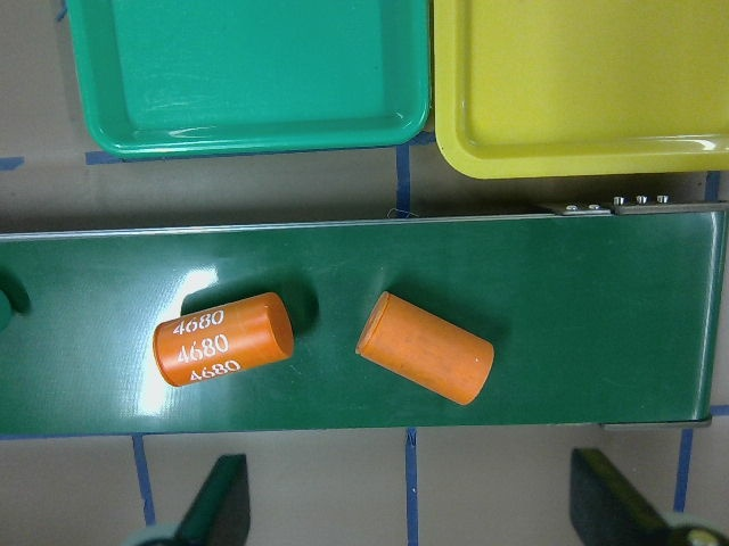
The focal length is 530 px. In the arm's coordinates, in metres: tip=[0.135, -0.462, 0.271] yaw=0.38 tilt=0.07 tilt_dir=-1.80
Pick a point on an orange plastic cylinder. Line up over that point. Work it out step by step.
Orange plastic cylinder: pixel (411, 341)
Going straight down, the gripper lands at: (397, 316)
Gap right in the picture ~ 0.009 m
Gap up in the picture ~ -0.015 m
Picture right, in the arm's axes = (cos(yaw), sin(yaw)) = (cos(0.38), sin(0.38)) = (0.929, 0.371)
Picture up, in the arm's axes = (-sin(yaw), cos(yaw)) = (-0.371, 0.929)
Move = gap right * picture right + gap up * picture up = 0.009 * (0.929, 0.371) + (-0.015) * (-0.371, 0.929) = (0.014, -0.011) m
New position = tip + move = (0.135, -0.462) + (0.014, -0.011) = (0.149, -0.473) m
Distance to move = sqrt(0.014**2 + (-0.011)**2) = 0.018 m
Lined up to begin with (within 0.02 m)? 0.018 < 0.02, so yes
